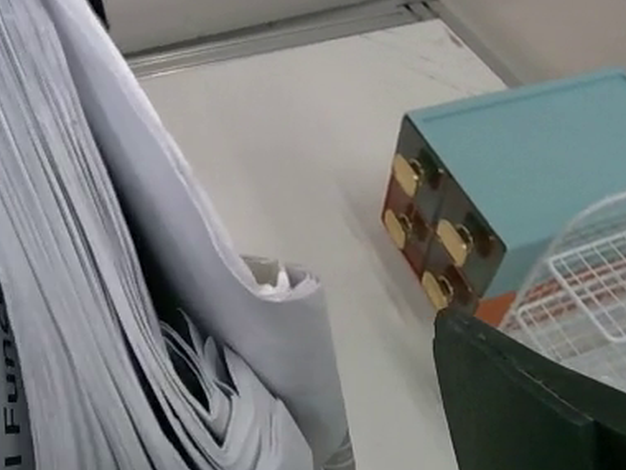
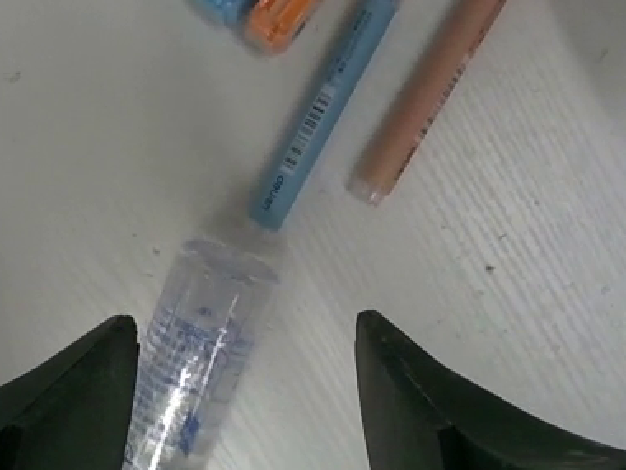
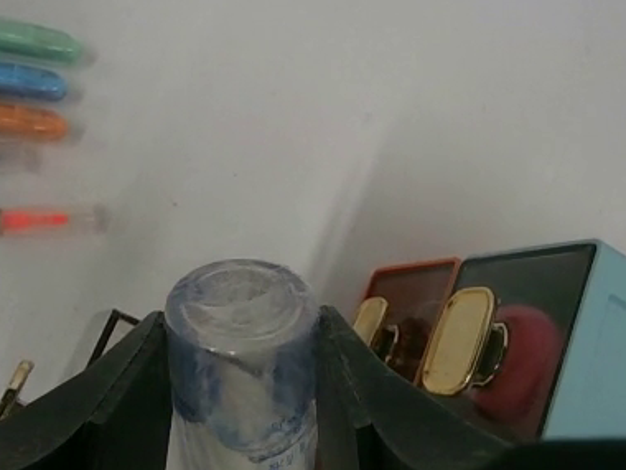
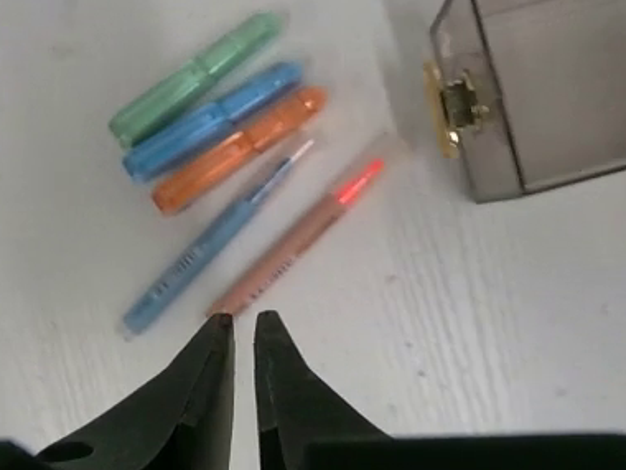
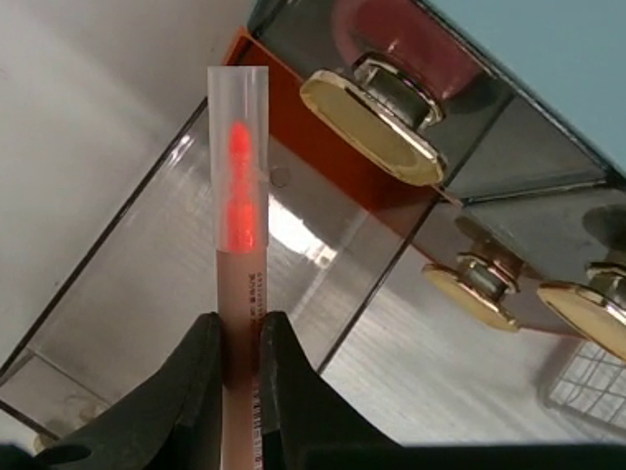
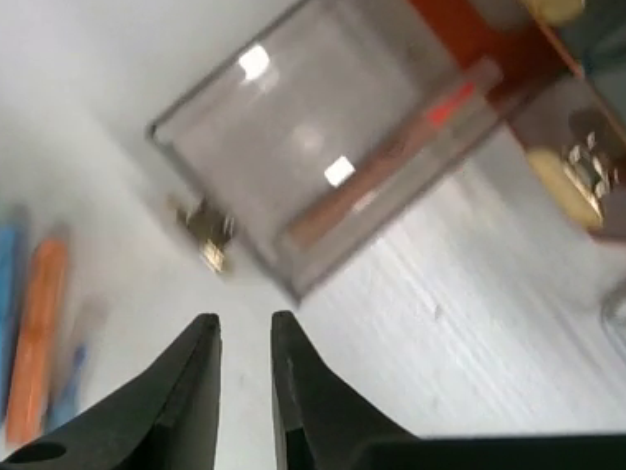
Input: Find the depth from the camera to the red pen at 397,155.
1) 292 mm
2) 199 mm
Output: 1
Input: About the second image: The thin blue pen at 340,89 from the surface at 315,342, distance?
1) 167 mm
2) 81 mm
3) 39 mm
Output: 2
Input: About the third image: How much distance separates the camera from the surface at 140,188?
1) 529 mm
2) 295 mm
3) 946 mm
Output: 2
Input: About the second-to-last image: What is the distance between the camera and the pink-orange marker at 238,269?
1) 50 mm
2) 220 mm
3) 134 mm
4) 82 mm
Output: 3
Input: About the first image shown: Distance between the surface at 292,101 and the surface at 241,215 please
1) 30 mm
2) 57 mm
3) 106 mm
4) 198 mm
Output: 4
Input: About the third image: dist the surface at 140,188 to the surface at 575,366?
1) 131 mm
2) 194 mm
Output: 2
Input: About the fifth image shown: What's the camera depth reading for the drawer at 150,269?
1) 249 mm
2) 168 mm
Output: 1
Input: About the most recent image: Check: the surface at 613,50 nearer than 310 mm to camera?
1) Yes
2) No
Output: 1
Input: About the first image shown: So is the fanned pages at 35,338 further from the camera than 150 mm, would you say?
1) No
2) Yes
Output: 1
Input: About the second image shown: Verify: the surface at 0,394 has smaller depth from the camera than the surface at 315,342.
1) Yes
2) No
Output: 1
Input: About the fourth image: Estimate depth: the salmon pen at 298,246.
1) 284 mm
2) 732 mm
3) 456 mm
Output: 1
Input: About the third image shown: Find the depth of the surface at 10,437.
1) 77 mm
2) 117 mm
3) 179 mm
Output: 1
